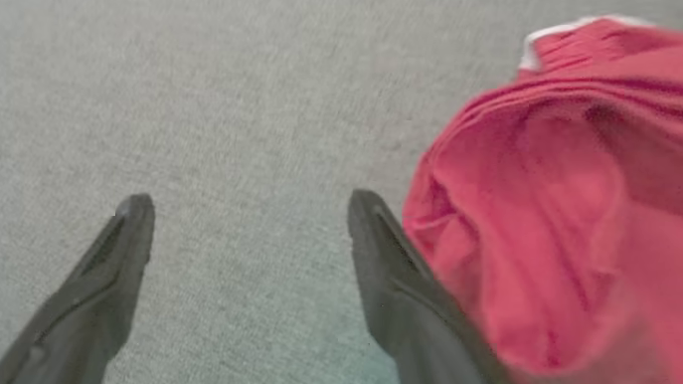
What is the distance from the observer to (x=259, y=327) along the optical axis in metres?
0.16

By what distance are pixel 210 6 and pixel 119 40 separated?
0.05 m

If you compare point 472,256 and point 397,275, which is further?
point 472,256

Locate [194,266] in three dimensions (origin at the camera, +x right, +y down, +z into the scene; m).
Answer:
(-0.052, 0.027, 0.171)

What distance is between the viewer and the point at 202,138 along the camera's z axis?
19.6 centimetres

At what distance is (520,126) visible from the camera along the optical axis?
0.14 metres

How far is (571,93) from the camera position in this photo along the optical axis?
5.21 inches

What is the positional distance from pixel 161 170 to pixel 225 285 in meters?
0.06

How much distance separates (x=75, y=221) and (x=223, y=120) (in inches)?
2.92

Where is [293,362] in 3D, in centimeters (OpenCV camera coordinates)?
(-1.5, 5.3, 15.3)

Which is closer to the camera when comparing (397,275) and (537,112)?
(397,275)

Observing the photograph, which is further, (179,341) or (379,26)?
(379,26)

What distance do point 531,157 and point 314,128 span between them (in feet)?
0.27

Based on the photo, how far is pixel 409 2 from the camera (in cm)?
21.8

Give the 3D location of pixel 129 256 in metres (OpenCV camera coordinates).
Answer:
(-0.037, 0.012, 0.083)

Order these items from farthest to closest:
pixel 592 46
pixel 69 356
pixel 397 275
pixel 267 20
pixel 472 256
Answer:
1. pixel 267 20
2. pixel 592 46
3. pixel 472 256
4. pixel 397 275
5. pixel 69 356

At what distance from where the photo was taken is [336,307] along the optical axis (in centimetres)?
15.9

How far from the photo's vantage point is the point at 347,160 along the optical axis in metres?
0.18

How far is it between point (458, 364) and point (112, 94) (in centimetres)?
20.0

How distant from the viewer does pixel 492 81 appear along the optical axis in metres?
0.19

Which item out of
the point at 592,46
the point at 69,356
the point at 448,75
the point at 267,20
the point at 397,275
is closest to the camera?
the point at 69,356

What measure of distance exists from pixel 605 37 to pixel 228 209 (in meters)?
0.13

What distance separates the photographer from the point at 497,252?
0.12 m
